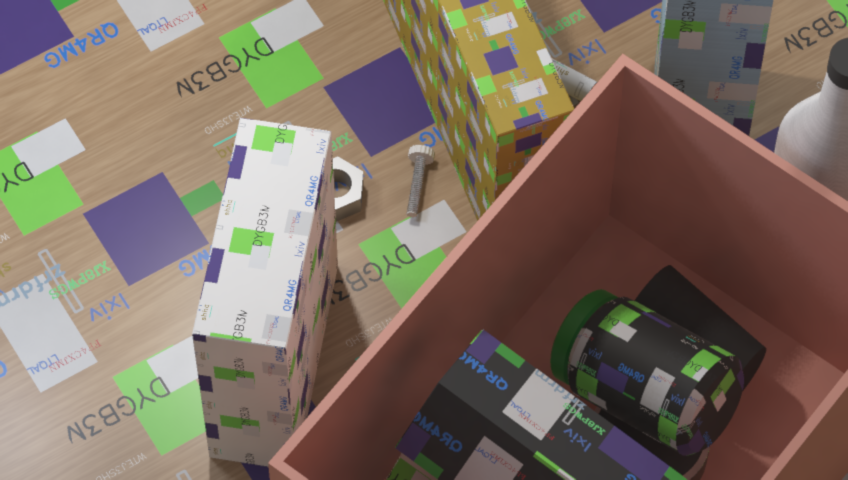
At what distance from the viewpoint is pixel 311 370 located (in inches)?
93.53

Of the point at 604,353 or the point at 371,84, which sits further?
the point at 371,84

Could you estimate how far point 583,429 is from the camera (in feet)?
7.243

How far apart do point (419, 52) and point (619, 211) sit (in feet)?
0.617

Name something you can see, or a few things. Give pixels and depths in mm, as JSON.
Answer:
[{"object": "box", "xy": [266, 290], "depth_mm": 2216}]

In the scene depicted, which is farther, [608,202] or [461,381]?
[608,202]

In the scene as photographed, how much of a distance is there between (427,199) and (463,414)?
327 mm

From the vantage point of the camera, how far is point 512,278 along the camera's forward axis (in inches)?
92.36

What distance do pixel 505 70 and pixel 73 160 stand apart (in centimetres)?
36.4

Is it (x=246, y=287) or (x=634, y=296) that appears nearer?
(x=246, y=287)

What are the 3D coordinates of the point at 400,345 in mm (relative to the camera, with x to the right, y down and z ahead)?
(-15, 69, 2211)

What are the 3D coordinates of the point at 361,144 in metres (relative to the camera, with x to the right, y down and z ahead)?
(-0.046, -0.071, 2.496)

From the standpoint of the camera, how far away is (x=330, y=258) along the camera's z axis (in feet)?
7.840

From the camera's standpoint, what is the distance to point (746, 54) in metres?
2.378

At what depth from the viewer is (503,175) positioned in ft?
7.699

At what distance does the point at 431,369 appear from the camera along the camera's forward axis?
2307 millimetres

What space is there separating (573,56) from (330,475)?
44.3 centimetres

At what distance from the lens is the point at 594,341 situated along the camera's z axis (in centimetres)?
229.5
